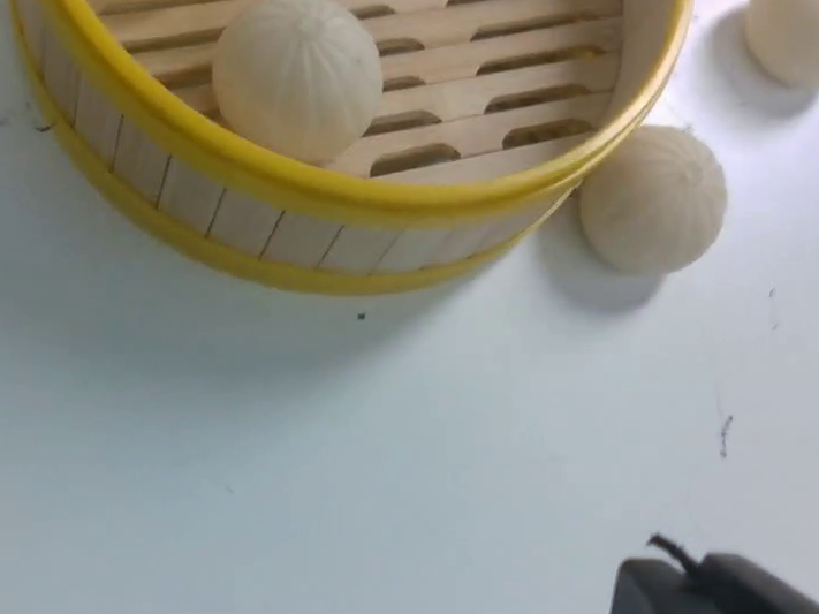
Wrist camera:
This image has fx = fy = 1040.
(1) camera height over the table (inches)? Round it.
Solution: About 12 inches.
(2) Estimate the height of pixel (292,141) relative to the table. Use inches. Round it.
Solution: About 2 inches.
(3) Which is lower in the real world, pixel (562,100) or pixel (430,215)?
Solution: Pixel (562,100).
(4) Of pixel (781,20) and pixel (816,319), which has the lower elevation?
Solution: Pixel (816,319).
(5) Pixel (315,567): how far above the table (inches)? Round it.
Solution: About 0 inches.
